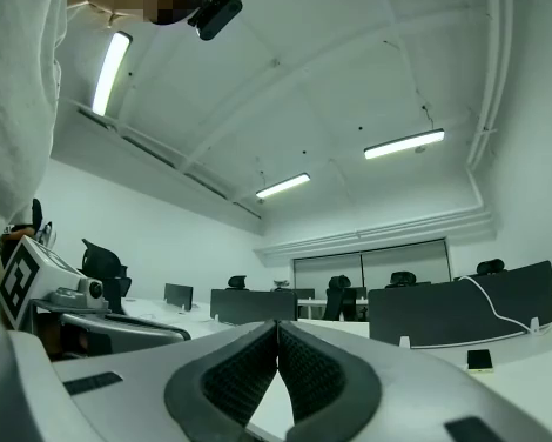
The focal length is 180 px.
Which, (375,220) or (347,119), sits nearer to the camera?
(347,119)

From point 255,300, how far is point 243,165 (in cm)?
315.3

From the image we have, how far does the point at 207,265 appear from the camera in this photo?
3.458 meters

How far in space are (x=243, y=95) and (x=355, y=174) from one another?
8.598ft

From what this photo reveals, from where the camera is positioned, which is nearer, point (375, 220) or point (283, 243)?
point (375, 220)

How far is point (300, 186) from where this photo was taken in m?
4.120

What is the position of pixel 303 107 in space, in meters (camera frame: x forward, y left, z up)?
(2.399, -0.406, 1.694)

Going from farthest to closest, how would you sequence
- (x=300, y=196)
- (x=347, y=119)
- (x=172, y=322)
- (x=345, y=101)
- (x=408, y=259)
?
(x=300, y=196), (x=408, y=259), (x=347, y=119), (x=345, y=101), (x=172, y=322)

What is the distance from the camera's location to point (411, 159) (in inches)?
113.76

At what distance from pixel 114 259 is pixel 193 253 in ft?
8.744

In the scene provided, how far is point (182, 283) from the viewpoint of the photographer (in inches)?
115.04

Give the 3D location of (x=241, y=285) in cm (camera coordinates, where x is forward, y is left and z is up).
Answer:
(225.7, 46.9, -86.0)

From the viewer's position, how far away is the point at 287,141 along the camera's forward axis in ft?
9.954

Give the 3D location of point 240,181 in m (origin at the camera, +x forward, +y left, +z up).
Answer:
(4.166, 0.856, 0.949)

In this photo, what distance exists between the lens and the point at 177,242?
3092mm

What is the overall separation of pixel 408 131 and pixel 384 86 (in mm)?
1002

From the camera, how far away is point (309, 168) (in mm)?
3368

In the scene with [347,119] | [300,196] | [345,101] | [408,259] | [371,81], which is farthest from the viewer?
[300,196]

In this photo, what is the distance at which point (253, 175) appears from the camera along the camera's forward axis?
395.7cm

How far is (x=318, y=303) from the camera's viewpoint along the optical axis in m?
3.244

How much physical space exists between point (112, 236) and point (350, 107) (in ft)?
13.611

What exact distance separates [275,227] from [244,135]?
2.675 m

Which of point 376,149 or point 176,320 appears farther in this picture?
point 376,149
